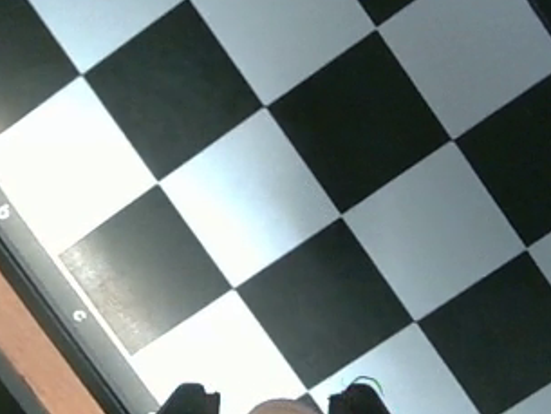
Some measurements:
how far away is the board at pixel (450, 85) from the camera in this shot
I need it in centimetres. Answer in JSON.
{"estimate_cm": 16.4}
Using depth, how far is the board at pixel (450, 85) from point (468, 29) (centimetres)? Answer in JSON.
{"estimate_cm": 1.3}
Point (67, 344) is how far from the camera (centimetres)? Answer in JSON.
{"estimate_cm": 17.8}
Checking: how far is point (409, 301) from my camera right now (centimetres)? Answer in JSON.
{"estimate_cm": 17.2}
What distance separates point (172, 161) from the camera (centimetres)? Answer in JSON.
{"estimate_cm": 16.9}
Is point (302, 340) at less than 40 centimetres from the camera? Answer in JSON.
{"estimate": true}
